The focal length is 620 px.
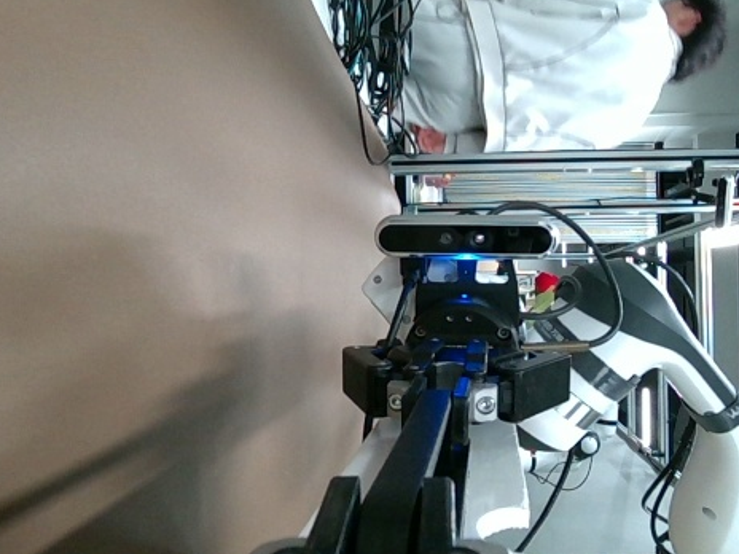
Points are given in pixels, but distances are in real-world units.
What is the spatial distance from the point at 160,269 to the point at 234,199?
13.6 centimetres

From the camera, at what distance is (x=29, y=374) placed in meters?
0.269

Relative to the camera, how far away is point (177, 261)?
40.2cm

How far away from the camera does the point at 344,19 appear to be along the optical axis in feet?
2.933

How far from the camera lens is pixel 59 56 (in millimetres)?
288

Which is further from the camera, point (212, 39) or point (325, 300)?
point (325, 300)

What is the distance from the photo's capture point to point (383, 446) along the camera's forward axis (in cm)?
23.8

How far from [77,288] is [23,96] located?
0.087 m

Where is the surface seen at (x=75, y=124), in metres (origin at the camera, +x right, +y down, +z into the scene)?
(-0.136, -0.071, 0.299)

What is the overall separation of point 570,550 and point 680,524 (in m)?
1.778

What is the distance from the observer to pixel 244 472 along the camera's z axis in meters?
0.513

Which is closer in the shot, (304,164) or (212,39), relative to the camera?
(212,39)

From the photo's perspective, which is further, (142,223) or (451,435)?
(142,223)

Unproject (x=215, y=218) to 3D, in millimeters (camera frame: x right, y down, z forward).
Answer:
(-111, -42, 462)

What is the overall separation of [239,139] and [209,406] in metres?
0.213

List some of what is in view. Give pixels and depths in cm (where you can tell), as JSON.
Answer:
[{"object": "dark handle bar", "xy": [418, 473], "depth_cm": 15.3}, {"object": "white coat", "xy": [542, 58]}]

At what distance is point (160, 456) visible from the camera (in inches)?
14.90

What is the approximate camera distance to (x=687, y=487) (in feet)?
1.955
